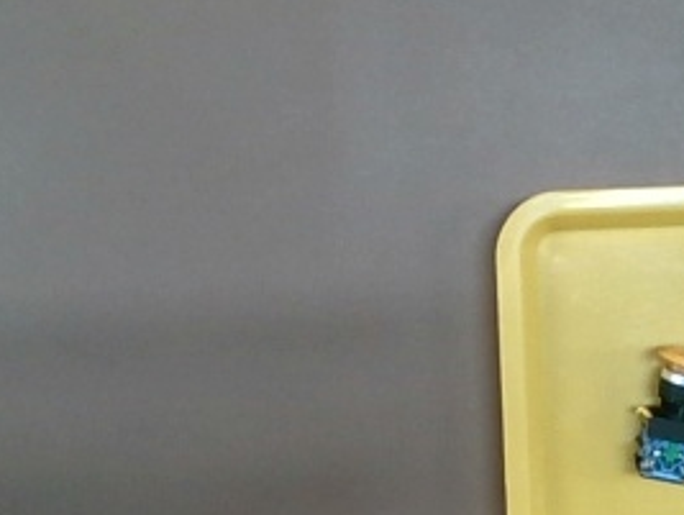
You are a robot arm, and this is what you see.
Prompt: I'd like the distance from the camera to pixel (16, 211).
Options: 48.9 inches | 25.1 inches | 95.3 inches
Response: 25.1 inches

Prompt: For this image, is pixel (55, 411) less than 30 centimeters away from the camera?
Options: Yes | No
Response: No

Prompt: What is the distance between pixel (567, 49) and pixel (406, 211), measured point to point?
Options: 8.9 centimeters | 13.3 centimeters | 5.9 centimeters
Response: 13.3 centimeters

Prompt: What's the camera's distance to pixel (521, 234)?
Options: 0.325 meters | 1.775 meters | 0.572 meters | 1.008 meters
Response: 0.572 meters

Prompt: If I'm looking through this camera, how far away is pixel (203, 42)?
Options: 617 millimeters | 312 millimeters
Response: 617 millimeters

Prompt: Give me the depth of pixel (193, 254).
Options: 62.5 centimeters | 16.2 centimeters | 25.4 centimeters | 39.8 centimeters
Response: 62.5 centimeters

